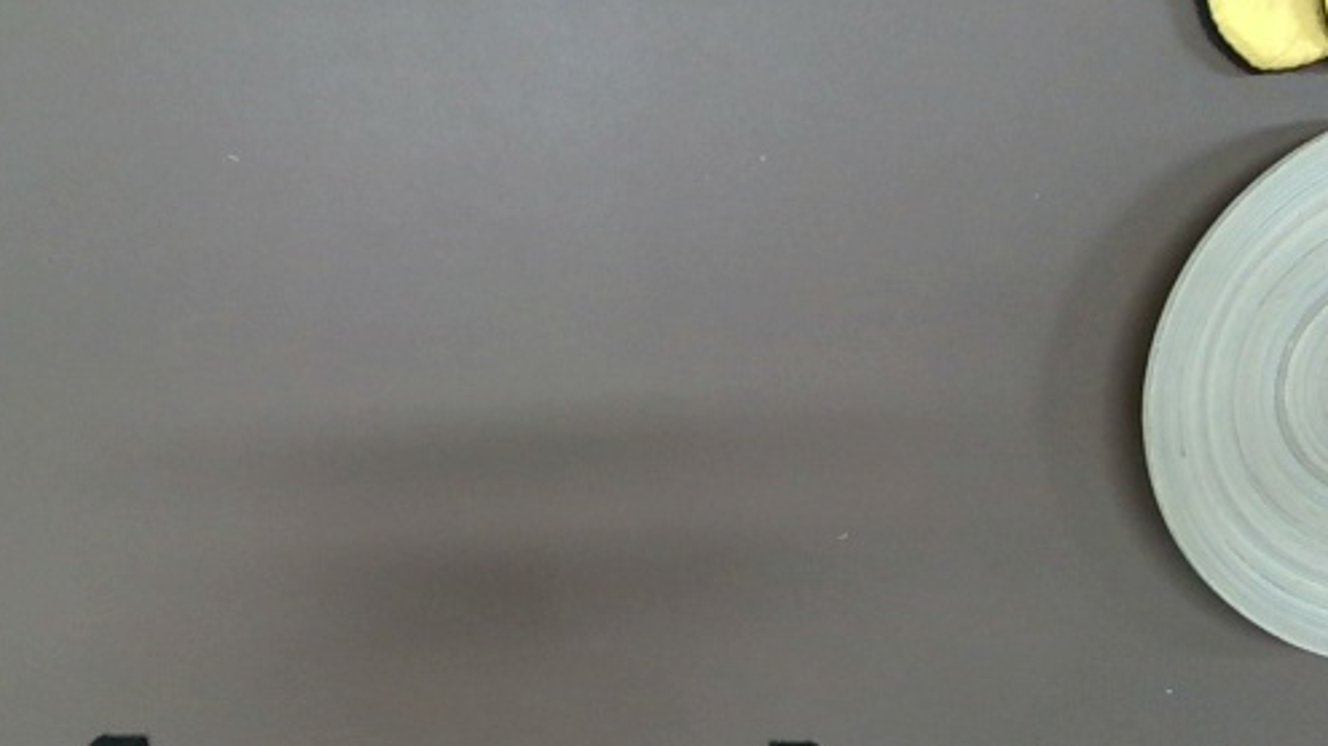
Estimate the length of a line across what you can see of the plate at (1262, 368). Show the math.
True size ~ 23.9 cm
Opposite edges: (1260, 175), (1260, 626)
Apparent size = 626 - 175 = 451 px
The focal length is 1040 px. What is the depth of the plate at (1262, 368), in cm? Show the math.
Distance from the camera = focal length * true size / apparent size = 1040 * 23.9 / 451 = 55.1 cm
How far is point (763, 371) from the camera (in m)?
0.562
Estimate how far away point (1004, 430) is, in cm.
56.6
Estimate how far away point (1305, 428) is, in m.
0.550
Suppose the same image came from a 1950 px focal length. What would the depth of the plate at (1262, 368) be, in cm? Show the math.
Distance from the camera = focal length * true size / apparent size = 1950 * 23.9 / 451 = 103.3 cm
